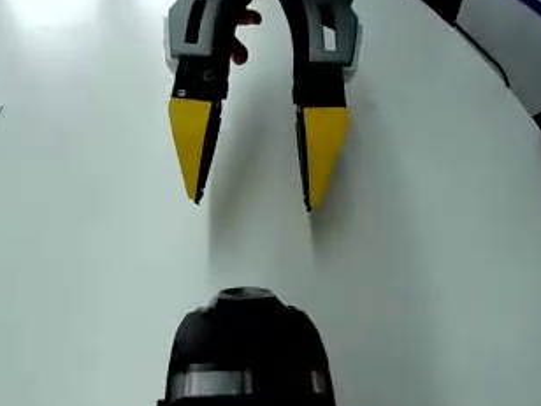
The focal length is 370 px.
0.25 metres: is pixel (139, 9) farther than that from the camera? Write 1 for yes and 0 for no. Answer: 1
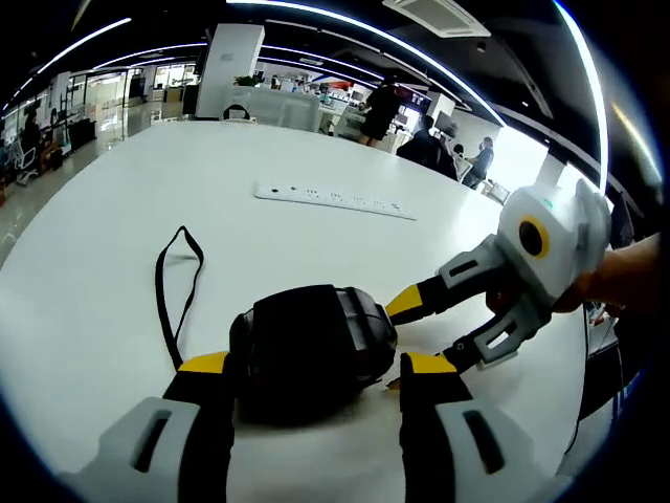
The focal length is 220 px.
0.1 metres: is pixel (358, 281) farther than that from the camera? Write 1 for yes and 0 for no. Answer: 1
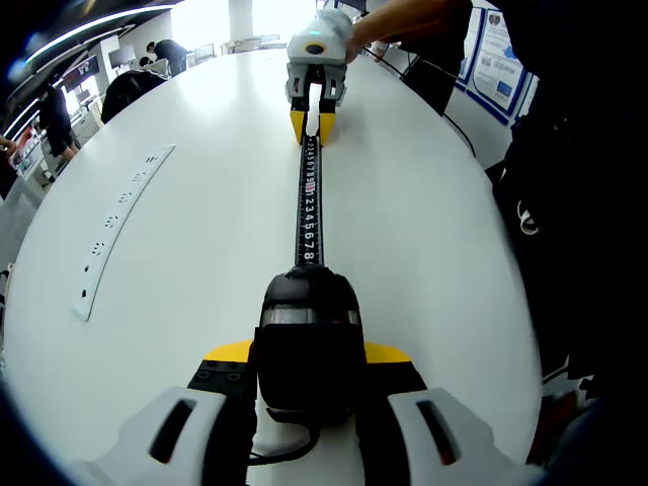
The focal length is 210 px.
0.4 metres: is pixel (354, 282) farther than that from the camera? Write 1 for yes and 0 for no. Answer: 0
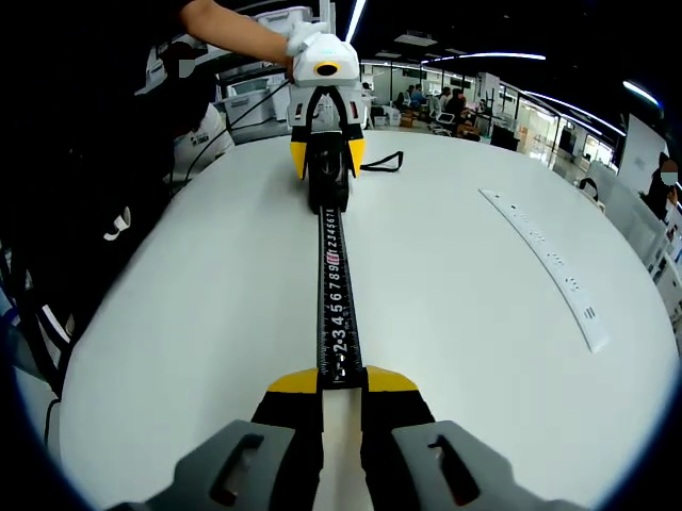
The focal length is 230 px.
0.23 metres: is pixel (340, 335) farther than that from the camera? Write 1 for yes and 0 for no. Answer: 0
